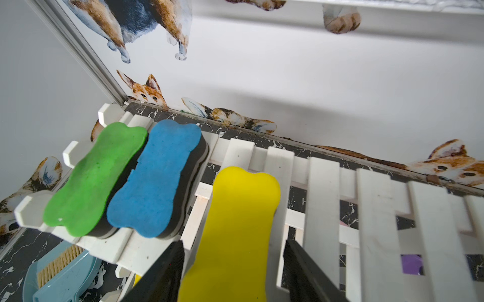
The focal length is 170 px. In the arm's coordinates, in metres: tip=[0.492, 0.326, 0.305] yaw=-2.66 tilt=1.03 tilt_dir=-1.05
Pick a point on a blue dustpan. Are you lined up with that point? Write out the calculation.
Blue dustpan: at (69, 283)
Spot straight below the gripper: (235, 249)
Offset right in the picture ≈ -0.337 m
Offset up in the picture ≈ -0.034 m
Picture right, in the arm's axes = (cos(yaw), sin(yaw)) = (cos(-2.66), sin(-2.66)) = (-0.886, -0.463)
Picture up, in the arm's axes = (-sin(yaw), cos(yaw)) = (0.463, -0.886)
Move = offset right × picture right + offset up × picture up = -0.337 × (-0.886, -0.463) + (-0.034) × (0.463, -0.886) = (0.283, 0.186) m
Goal = tip + move = (0.492, 0.326) + (0.283, 0.186) = (0.775, 0.512) m
Distance to move = √(0.283² + 0.186²) = 0.339 m
Lined up (within 0.02 m)? 0.339 ≥ 0.02, so no
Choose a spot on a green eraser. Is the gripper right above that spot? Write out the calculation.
Green eraser: at (76, 206)
Spot straight below the gripper: (235, 249)
Offset right in the picture ≈ -0.092 m
Offset up in the picture ≈ 0.019 m
Picture right, in the arm's axes = (cos(yaw), sin(yaw)) = (cos(-2.66), sin(-2.66)) = (-0.886, -0.463)
Picture up, in the arm's axes = (-sin(yaw), cos(yaw)) = (0.463, -0.886)
Move = offset right × picture right + offset up × picture up = -0.092 × (-0.886, -0.463) + 0.019 × (0.463, -0.886) = (0.090, 0.026) m
Goal = tip + move = (0.492, 0.326) + (0.090, 0.026) = (0.582, 0.352) m
Distance to move = √(0.090² + 0.026²) = 0.094 m
Lined up (within 0.02 m)? 0.094 ≥ 0.02, so no
